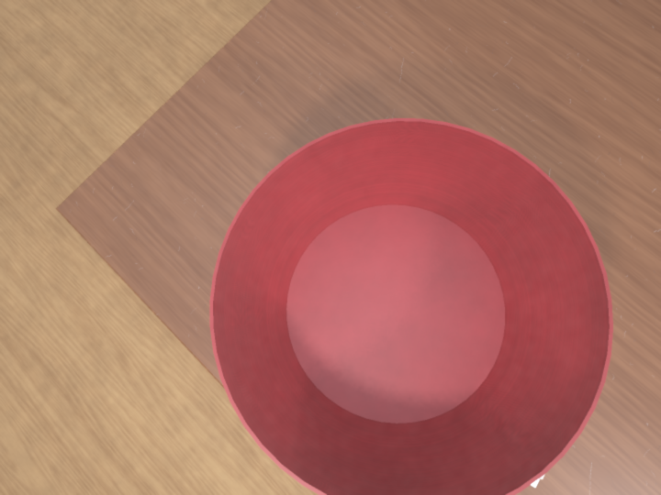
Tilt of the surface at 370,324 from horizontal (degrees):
0
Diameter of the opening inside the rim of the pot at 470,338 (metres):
0.252
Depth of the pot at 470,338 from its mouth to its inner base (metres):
0.097
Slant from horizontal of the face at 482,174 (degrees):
75
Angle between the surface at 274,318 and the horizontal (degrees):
62
